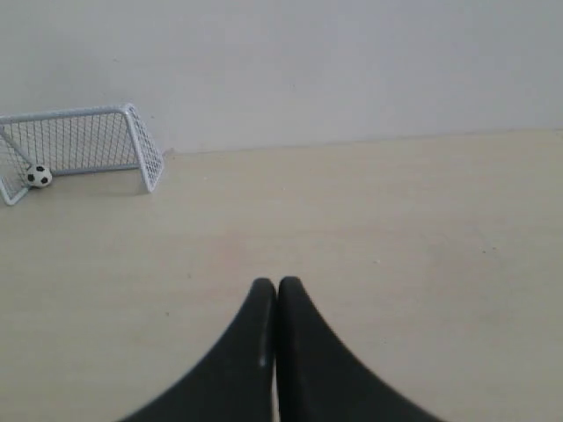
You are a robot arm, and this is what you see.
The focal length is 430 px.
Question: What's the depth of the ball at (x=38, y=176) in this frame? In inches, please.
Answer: Somewhere near 25.2 inches.

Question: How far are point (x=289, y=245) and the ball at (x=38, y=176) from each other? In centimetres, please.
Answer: Looks like 40.9 centimetres.

